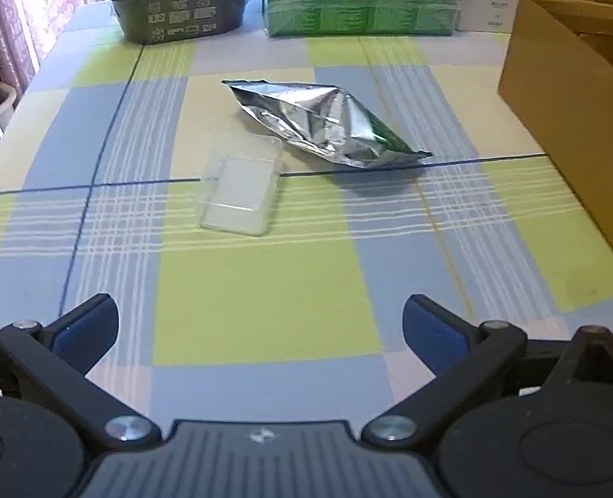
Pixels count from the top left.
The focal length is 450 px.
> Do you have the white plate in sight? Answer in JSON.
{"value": false}
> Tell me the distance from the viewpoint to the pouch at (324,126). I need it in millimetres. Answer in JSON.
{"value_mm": 376}
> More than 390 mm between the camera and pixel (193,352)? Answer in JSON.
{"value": false}
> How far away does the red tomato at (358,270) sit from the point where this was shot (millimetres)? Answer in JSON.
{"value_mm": null}
